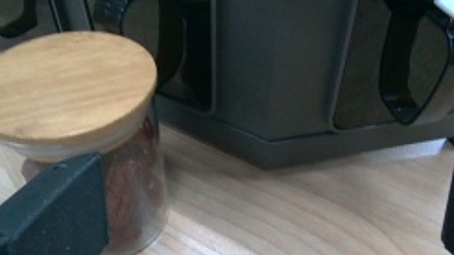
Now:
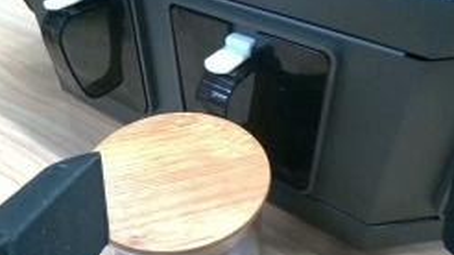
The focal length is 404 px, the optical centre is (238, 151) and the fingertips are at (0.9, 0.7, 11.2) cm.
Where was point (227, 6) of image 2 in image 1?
out of view
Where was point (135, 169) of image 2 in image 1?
[28, 76]
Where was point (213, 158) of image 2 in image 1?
[103, 67]
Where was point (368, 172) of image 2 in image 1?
[261, 87]
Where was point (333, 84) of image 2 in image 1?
out of view
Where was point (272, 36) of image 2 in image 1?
out of view
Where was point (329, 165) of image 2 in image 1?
[225, 82]
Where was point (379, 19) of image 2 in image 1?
out of view
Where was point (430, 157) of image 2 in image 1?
[313, 68]
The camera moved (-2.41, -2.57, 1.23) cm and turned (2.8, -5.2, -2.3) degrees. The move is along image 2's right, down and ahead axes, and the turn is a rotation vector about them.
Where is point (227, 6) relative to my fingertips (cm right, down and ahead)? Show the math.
Match in image 1: out of view, so can't triangulate
Depth ≈ 14.7 cm
Right of the camera = (x − centre x) × depth / focal length = (227 − 238) × 14.7 / 404 = -0.4 cm
Down from the camera = (y − centre y) × depth / focal length = (6 − 151) × 14.7 / 404 = -5.3 cm
Offset = (right, down, depth) − fingertips = (-0.4, -5.3, 14.7) − (0.9, 0.7, 11.2) = (-1.3, -6.0, 3.5) cm
Between the fingers? no
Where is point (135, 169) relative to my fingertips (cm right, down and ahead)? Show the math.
Match in image 1: (28, 76)
Lens distortion: small
Corrected for the turn = (28, 76) rotated by (-2.8, 5.2, 2.3) degrees = (77, 92)
Disparity in y = 92 − 169 = -77 px
Pixels from centre = 92 − 151 = -59 px
Depth = (focal length × move down − pixels from centre × move ahead) / disparity = (404 × (-2.57) − (-59) × 1.23) / (-77) = (-1038.28 − (-72.57)) / (-77) = -965.71 / (-77) = 12.5 cm
Right of the camera = (x − centre x) × depth / focal length = (135 − 238) × 12.5 / 404 = -3.2 cm
Down from the camera = (y − centre y) × depth / focal length = (169 − 151) × 12.5 / 404 = 0.6 cm
Offset = (right, down, depth) − fingertips = (-3.2, 0.6, 12.5) − (0.9, 0.7, 11.2) = (-4.1, -0.1, 1.3) cm
Between the fingers? maybe
